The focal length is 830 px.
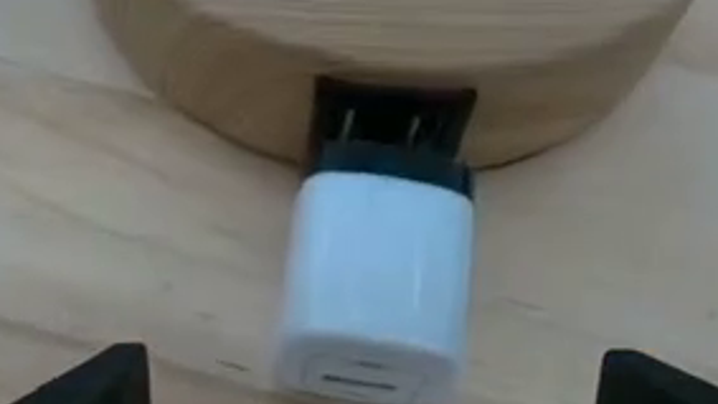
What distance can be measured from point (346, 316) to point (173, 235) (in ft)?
0.163

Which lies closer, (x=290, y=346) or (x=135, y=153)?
(x=290, y=346)

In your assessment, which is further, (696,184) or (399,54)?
(696,184)

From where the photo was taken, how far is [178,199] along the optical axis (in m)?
0.162

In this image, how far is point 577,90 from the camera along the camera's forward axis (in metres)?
0.158

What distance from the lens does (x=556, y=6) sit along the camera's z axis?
15.5 cm

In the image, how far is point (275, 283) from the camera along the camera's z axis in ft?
0.508

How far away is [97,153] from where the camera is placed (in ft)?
0.540

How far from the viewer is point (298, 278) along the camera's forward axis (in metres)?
0.126

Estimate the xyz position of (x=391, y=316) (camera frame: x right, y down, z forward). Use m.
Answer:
(0.005, 0.017, 0.124)

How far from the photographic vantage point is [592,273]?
0.165 m

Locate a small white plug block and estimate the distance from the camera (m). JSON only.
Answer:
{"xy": [374, 288], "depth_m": 0.126}

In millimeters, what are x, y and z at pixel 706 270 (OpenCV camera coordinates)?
(68, 14, 168)

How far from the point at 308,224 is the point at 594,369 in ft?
0.206

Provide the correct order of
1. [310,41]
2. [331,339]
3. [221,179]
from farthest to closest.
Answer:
1. [221,179]
2. [310,41]
3. [331,339]

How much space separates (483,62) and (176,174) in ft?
0.210

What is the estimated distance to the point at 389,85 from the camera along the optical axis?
0.144m

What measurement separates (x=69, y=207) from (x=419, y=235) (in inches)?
2.82
